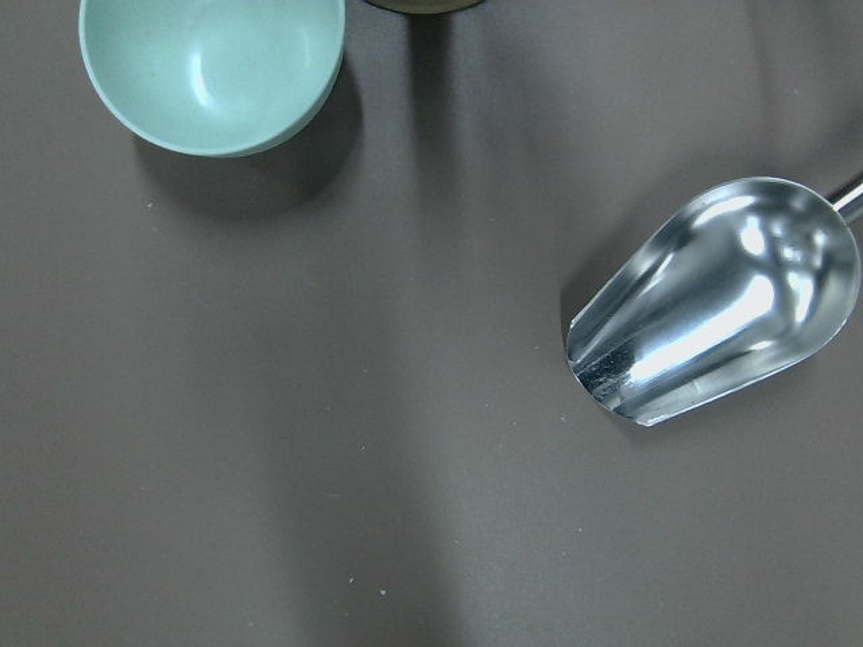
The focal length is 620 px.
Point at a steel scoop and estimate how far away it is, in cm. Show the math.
Pixel: (745, 283)
Edges: (684, 206), (763, 377)
Size in the image = sqrt((763 - 684)^2 + (377 - 206)^2) = 188 px
Actual size: about 9.6 cm
Distance = focal length * actual size / size in the image = 620 * 9.6 / 188 = 31.7 cm
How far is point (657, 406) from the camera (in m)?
0.329
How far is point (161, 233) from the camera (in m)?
0.361
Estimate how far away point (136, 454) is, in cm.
36.1
